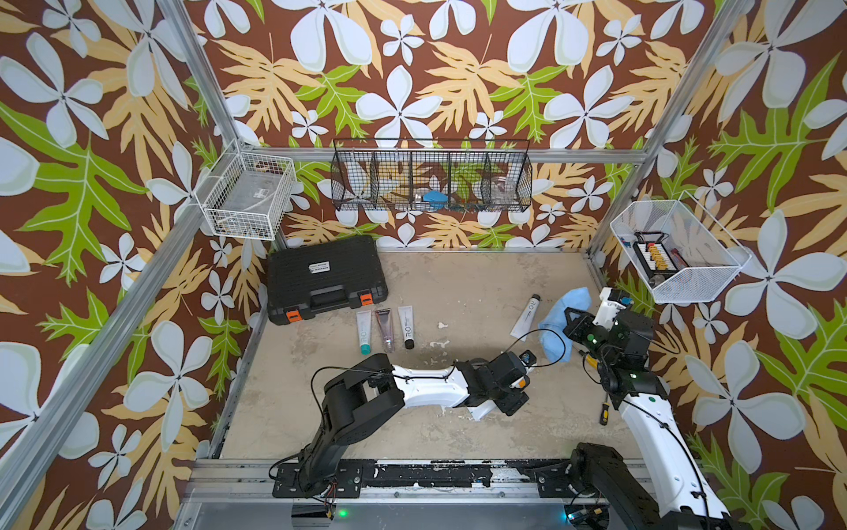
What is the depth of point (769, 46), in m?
0.630
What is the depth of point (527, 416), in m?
0.852
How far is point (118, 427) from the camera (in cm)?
57.3
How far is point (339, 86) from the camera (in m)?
0.821
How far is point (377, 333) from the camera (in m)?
0.996
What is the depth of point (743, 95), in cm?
68.2
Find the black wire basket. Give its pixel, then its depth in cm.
(374, 176), 99.2 cm
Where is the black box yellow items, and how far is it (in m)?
(650, 247), 0.863 m
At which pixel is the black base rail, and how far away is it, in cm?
(553, 478), 75.7 cm
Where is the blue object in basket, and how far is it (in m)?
(436, 199), 0.964 m
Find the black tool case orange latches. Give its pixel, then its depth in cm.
(307, 281), 105.9 cm
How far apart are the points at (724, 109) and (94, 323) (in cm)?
131.7
